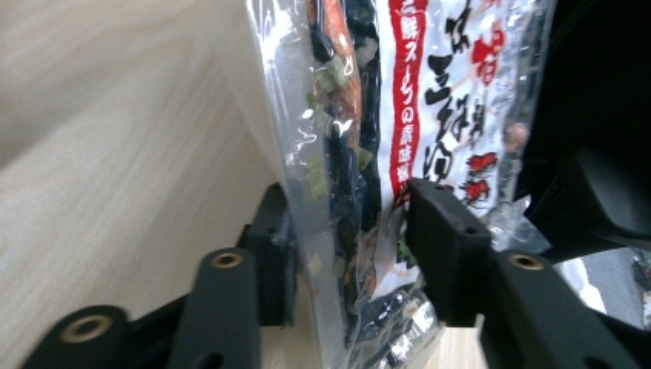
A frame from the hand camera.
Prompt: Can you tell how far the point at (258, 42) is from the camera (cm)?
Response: around 7 centimeters

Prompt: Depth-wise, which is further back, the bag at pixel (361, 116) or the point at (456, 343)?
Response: the point at (456, 343)

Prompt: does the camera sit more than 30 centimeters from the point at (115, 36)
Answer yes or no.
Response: no

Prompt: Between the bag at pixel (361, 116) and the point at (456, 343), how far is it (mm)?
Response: around 151 millimeters

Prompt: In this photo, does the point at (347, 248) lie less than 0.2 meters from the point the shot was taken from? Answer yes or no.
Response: yes

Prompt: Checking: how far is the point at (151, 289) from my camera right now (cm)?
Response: around 12 centimeters

